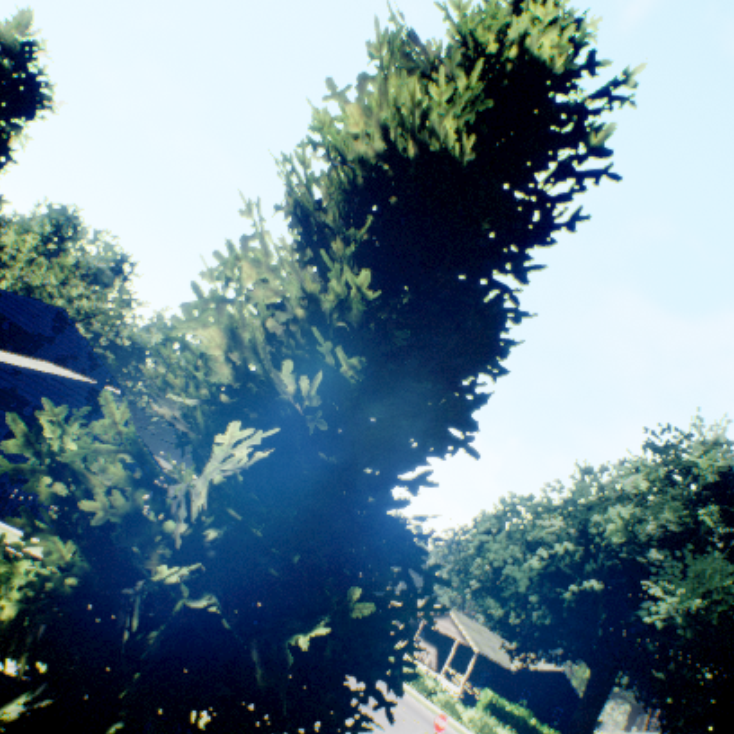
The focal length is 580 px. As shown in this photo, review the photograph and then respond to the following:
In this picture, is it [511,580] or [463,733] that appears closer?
[463,733]

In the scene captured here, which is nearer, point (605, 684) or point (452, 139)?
point (452, 139)

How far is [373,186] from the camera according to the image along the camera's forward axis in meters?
9.53

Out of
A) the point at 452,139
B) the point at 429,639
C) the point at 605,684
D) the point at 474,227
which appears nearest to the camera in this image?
the point at 452,139

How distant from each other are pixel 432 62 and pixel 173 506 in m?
8.41

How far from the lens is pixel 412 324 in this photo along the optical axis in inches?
376

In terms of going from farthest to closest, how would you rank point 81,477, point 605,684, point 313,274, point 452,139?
point 605,684, point 313,274, point 452,139, point 81,477

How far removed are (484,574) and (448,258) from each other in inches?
1375

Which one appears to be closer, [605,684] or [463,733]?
[463,733]

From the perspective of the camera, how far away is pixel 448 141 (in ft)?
29.1

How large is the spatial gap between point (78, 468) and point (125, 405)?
1806 mm

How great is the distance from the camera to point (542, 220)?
1033cm

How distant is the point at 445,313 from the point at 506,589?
32.4 meters

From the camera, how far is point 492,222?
8902mm

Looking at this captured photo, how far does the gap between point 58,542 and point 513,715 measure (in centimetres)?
4694

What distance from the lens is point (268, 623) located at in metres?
6.68

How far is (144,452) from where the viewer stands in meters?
6.99

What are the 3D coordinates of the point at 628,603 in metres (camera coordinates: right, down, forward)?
(15.16, 13.79, 32.38)

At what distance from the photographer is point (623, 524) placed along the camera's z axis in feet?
109

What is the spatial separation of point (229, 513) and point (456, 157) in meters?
6.03

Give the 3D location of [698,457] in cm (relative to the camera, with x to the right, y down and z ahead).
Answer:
(2073, 582, 3608)

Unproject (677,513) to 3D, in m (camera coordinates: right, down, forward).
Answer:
(18.43, 8.83, 33.89)

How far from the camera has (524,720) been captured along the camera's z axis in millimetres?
43880
